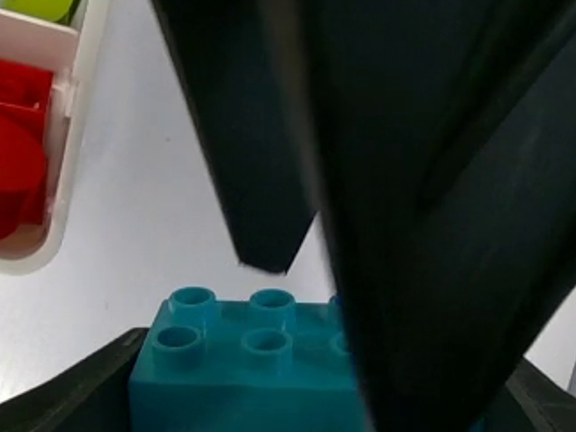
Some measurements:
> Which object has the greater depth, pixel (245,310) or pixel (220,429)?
pixel (245,310)
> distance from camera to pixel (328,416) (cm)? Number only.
12.2
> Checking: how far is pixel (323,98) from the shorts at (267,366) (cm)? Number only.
Not in the image.
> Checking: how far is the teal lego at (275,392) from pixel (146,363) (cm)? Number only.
2.5
